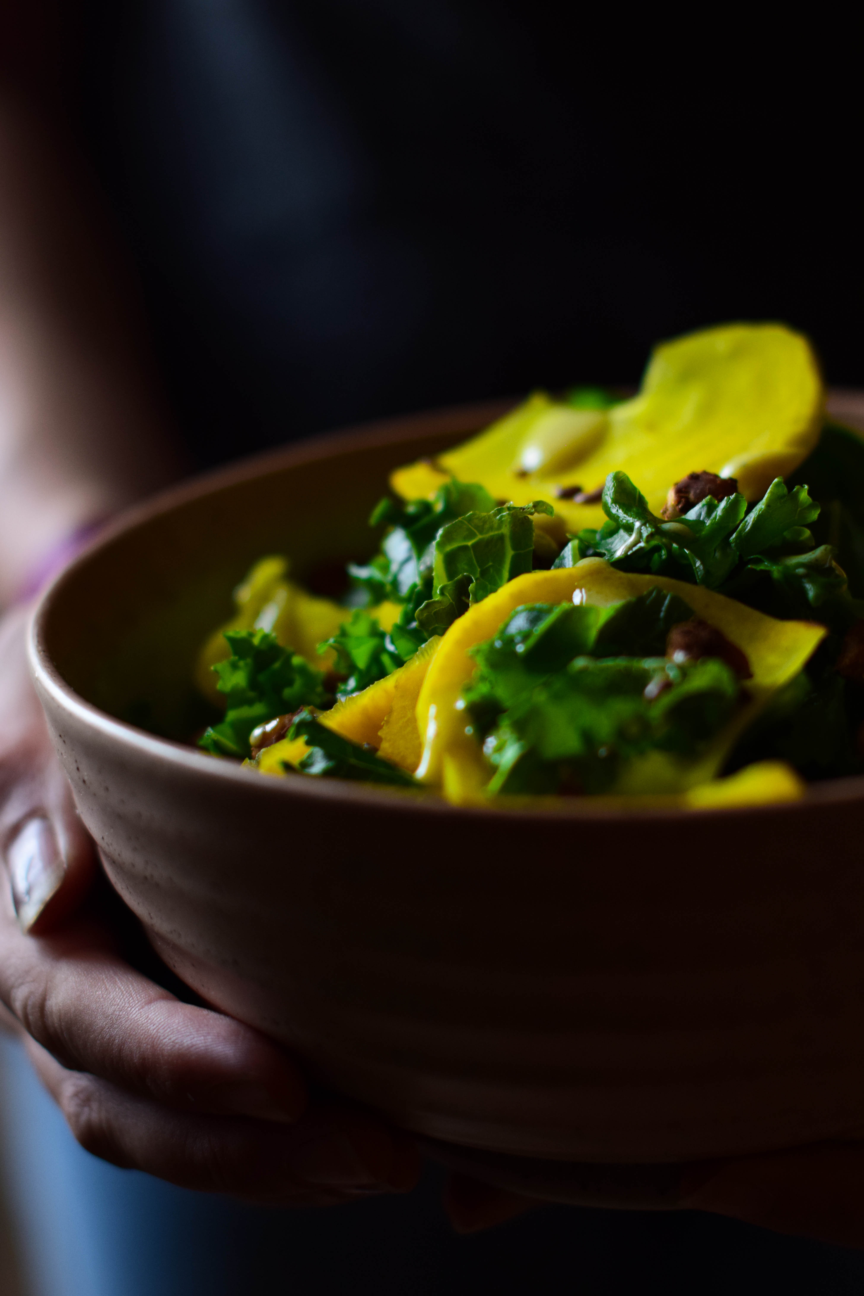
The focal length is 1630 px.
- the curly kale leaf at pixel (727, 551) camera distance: 25 centimeters
